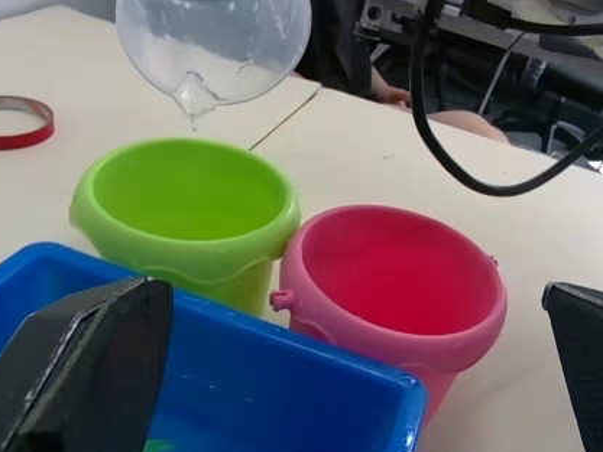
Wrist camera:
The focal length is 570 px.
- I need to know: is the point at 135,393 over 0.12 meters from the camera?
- No.
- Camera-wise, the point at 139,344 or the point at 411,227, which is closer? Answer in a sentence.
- Of the two, the point at 139,344 and the point at 411,227, the one nearest the camera is the point at 139,344.
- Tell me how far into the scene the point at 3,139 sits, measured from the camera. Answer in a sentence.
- In camera coordinates, the point at 3,139 has a depth of 0.509 meters.
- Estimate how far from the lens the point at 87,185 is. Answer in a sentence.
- The point at 87,185 appears at a camera distance of 0.291 meters.
